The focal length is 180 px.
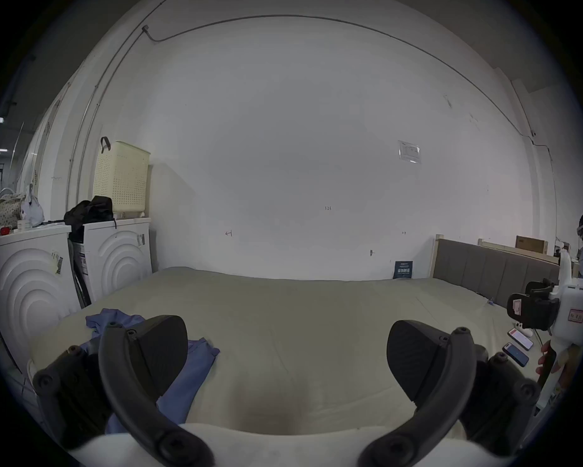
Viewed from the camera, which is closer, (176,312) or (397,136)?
(176,312)

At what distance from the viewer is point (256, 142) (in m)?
1.077

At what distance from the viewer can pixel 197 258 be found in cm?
113.8

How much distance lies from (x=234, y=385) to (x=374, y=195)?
1258 millimetres

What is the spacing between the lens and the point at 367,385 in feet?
1.004

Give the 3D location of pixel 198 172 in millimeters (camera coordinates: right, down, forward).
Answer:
(-639, -424, 1084)

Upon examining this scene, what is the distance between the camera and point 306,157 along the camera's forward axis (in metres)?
1.098

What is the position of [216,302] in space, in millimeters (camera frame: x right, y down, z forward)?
(-323, 300, 691)

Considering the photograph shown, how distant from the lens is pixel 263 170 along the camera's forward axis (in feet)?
3.600

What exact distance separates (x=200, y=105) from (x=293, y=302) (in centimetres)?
150.7

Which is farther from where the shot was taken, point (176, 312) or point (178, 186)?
point (178, 186)

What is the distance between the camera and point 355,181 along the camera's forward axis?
3.683 ft

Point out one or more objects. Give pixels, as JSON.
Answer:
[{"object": "dark bag", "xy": [90, 209]}, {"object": "cream perforated basket", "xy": [122, 177]}]

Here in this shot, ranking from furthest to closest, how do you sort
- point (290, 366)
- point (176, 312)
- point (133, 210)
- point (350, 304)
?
1. point (133, 210)
2. point (350, 304)
3. point (176, 312)
4. point (290, 366)

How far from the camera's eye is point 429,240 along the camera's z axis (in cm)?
117.2

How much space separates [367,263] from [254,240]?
793mm

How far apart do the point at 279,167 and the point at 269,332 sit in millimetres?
943

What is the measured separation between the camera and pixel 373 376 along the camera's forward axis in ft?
1.089
